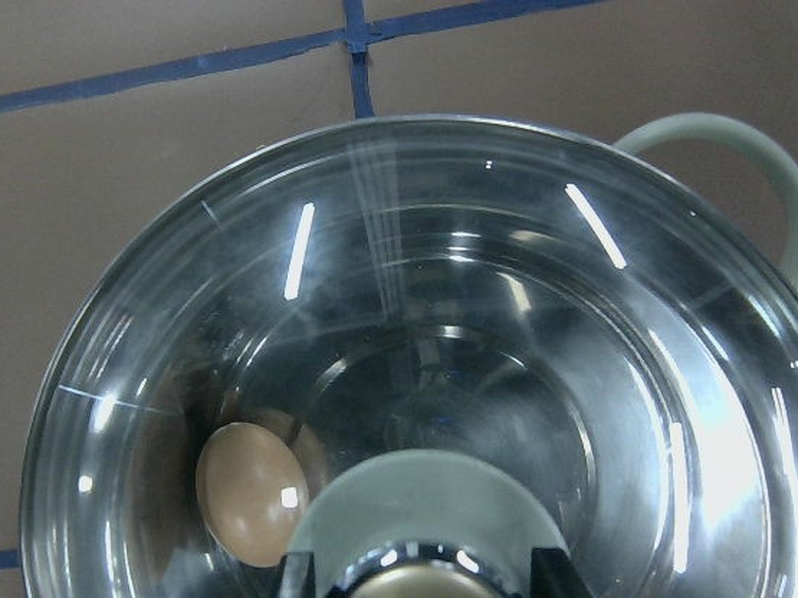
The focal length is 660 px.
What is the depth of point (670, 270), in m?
0.19
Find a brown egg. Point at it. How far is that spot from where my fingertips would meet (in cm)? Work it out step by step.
Where the fingertips would meet: at (424, 590), depth ~ 16.0 cm
Brown egg: at (250, 485), depth ~ 26.3 cm
Ahead = object depth - fingertip depth = 26.3 - 16.0 = 10.3 cm
Right of the fingertips ~ -6.2 cm
Down from the fingertips ~ -0.3 cm
Distance = sqrt(ahead**2 + right**2 + down**2) = sqrt(10.3**2 + (-6.2)**2 + (-0.3)**2) = 12.0 cm
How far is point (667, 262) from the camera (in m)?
0.19
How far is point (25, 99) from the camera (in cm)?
34.1
